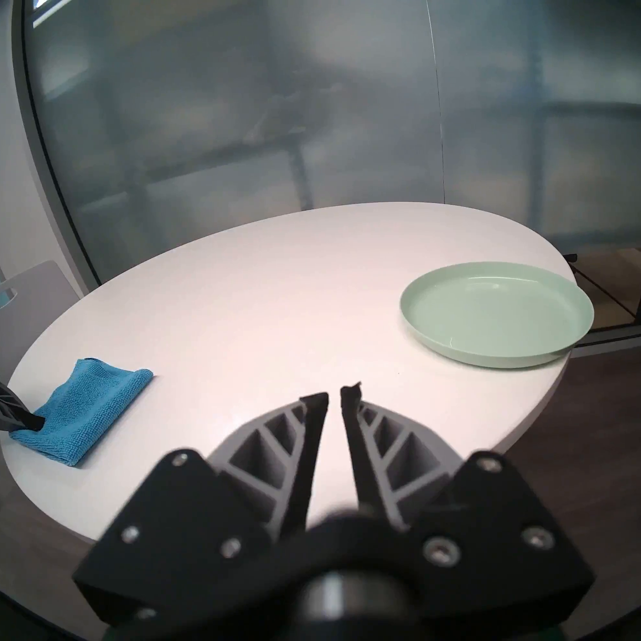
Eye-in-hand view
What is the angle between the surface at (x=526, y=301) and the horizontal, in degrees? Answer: 4
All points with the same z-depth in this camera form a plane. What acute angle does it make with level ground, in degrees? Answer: 59
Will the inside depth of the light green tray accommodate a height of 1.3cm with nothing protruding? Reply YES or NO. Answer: YES
